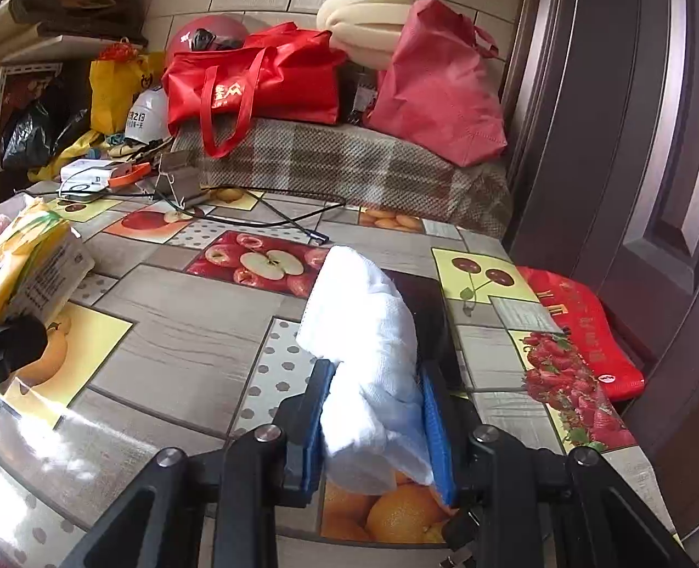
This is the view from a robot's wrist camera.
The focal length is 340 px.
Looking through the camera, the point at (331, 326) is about 5 in away.
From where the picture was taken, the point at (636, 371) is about 15 in away.
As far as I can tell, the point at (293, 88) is 22 in from the camera.
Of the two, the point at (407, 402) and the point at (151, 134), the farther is the point at (151, 134).
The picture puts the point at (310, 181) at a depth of 25 in.
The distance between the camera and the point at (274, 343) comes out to 10 in.
